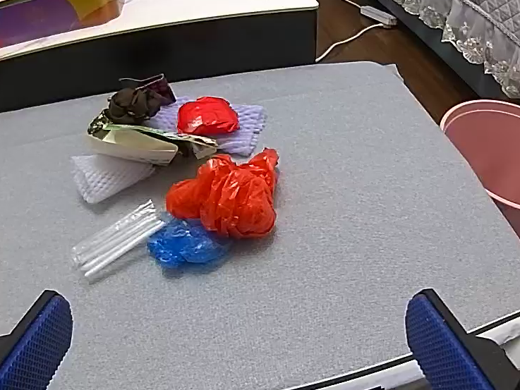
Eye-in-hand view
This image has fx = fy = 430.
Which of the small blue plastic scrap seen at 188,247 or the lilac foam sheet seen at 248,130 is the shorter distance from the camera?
The small blue plastic scrap.
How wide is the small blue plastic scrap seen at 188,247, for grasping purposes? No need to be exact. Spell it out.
Four centimetres.
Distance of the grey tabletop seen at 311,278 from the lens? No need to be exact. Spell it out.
Thirty-eight centimetres.
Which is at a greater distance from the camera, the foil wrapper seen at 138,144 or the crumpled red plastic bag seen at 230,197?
The foil wrapper.
